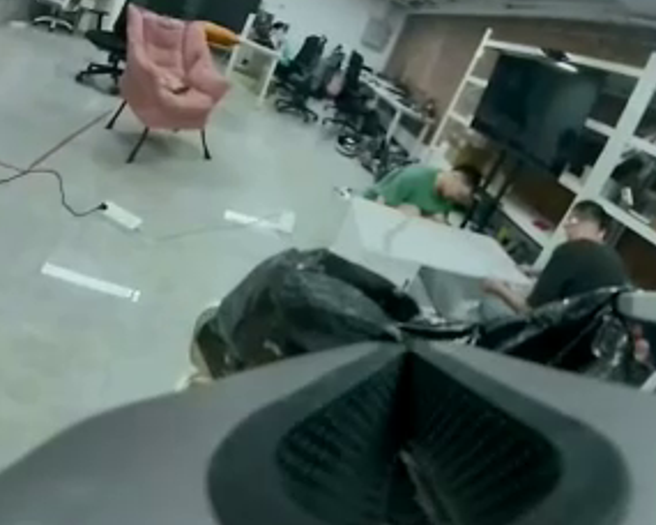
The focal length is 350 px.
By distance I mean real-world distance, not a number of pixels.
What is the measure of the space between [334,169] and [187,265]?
221.3 cm

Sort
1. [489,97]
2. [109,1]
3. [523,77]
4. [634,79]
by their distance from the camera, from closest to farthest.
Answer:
[634,79]
[523,77]
[489,97]
[109,1]

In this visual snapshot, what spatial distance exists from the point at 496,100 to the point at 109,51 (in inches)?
133.28

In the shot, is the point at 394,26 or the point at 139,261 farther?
the point at 394,26

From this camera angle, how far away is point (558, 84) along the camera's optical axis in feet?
5.81

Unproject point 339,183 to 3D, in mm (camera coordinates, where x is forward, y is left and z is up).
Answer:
(3192, -96, 734)

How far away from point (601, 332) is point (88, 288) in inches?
61.38

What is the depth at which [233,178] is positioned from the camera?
246.3 cm

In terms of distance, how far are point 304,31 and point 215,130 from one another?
9.726 ft

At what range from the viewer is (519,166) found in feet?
7.35

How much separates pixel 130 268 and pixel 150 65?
4.163 ft

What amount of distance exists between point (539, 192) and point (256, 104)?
12.009 ft

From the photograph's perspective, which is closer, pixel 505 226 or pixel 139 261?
pixel 139 261

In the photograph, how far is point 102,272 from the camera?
1382mm

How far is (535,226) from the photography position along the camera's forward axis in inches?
84.90

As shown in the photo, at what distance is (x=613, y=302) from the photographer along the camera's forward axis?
0.951 feet

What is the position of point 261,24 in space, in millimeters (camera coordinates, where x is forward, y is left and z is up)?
(3617, 935, 2823)

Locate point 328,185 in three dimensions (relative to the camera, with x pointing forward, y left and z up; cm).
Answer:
(305.8, 1.1, 68.0)

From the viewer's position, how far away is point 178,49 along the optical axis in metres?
2.25

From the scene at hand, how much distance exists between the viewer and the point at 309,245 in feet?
7.08

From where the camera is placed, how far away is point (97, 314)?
1.23 meters

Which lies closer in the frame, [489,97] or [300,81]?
[489,97]

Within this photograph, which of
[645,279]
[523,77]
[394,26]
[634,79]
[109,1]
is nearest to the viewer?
[634,79]
